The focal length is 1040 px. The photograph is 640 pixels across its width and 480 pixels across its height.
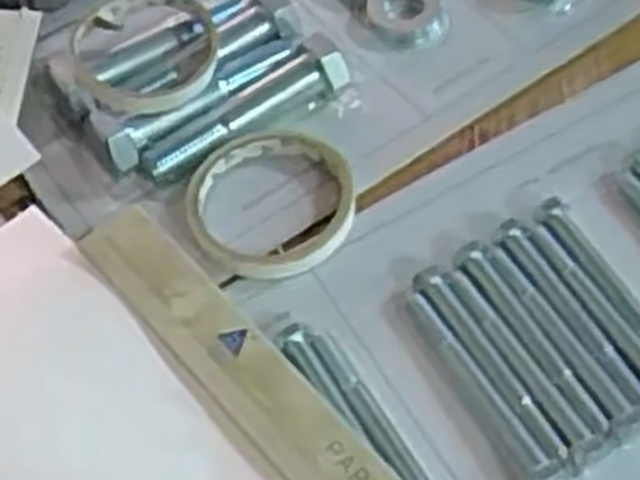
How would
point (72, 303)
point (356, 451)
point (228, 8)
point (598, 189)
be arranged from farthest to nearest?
point (228, 8) → point (598, 189) → point (72, 303) → point (356, 451)

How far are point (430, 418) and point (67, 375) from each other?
167 mm

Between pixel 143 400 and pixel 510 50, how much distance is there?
1.007 ft

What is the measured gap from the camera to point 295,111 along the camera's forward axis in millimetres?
592

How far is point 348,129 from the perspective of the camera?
590 mm

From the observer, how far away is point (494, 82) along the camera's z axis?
60.1 centimetres

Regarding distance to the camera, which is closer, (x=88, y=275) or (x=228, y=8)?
(x=88, y=275)

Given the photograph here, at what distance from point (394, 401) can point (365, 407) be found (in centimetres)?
1.4

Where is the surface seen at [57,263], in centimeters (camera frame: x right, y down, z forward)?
(-12.5, 1.1, 49.2)

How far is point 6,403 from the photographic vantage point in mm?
461

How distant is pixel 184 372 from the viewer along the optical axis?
453 millimetres

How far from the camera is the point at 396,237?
1.773 feet

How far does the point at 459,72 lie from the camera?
603 millimetres

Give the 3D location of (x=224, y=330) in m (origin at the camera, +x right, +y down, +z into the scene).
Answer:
(-0.042, 0.040, 0.460)

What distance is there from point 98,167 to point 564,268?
264 mm

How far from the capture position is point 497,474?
46.8 centimetres

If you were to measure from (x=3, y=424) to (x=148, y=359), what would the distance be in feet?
0.223

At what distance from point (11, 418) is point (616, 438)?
0.267 meters

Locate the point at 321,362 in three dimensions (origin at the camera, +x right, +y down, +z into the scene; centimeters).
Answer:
(0.1, 5.8, 49.5)

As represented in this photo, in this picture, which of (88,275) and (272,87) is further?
(272,87)

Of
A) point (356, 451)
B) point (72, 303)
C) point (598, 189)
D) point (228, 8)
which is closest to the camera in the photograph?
point (356, 451)

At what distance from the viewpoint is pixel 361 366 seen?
50.0 cm

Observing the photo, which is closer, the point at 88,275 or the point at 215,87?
the point at 88,275
